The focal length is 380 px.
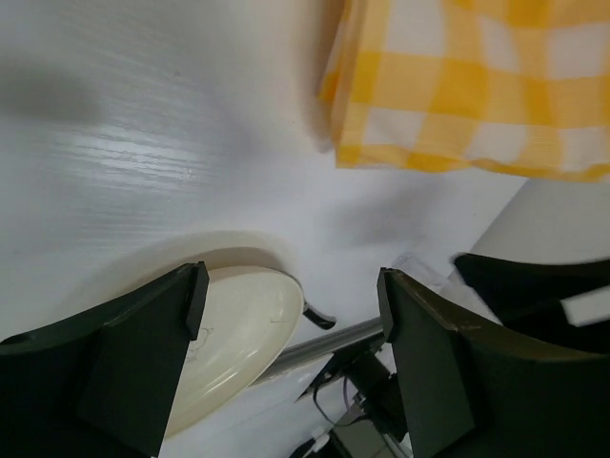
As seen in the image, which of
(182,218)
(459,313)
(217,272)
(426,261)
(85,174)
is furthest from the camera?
(426,261)

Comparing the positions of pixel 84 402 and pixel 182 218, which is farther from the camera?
pixel 182 218

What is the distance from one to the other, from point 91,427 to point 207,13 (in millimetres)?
146

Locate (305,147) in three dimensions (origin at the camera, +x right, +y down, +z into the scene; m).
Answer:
(0.000, -0.054, 0.237)

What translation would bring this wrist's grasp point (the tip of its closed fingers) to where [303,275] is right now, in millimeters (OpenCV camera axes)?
(5, 23, 203)

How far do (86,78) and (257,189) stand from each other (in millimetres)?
115

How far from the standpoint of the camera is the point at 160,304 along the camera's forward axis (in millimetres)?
112

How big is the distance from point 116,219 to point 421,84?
6.28 inches

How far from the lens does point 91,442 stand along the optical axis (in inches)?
3.14

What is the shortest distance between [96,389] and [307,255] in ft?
0.847

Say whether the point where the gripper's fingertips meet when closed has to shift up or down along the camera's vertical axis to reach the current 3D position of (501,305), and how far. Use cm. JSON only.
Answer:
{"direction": "down", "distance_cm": 4.3}

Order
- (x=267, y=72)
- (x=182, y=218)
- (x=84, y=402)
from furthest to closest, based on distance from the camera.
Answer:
(x=182, y=218)
(x=267, y=72)
(x=84, y=402)

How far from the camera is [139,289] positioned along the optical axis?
0.113 meters

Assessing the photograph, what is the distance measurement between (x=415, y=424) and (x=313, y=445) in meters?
1.008

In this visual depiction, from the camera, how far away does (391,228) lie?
0.413 meters

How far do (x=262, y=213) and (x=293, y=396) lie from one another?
0.421m

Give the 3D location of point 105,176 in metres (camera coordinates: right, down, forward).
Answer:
(-0.090, -0.025, 0.167)

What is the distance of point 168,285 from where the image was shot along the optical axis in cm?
11.8

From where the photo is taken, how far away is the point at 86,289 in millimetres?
201

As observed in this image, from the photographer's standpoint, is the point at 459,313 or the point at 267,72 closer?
the point at 459,313

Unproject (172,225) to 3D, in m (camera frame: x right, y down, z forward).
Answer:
(-0.075, -0.004, 0.210)

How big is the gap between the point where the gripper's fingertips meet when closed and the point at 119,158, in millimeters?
93

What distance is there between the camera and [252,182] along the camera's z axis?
22.8cm

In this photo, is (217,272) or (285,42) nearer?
(285,42)

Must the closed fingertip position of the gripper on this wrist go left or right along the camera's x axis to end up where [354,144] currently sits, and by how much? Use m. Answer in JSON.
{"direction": "right", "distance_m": 0.031}

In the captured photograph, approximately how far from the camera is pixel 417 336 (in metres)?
0.105

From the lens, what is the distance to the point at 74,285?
195mm
